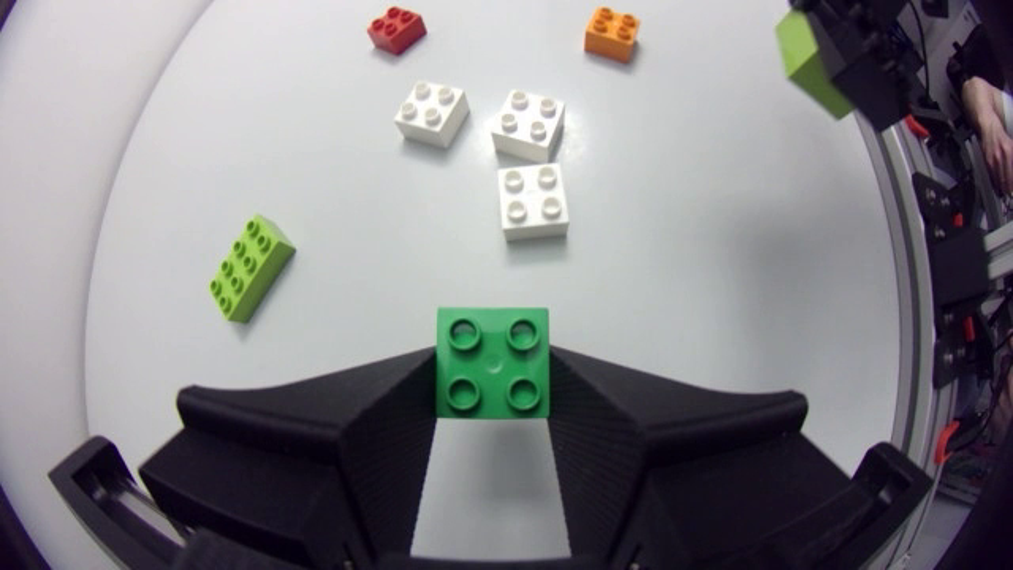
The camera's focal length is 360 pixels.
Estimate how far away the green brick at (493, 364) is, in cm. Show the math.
Real span ≈ 3.0 cm
Endpoints: (493, 307), (493, 418)
Span in the image = 418 - 307 = 111 px
Distance = focal length * real span / span in the image = 360 * 3.0 / 111 = 9.7 cm
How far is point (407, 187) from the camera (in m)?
0.199
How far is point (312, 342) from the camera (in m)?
0.184
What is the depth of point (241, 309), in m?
0.183
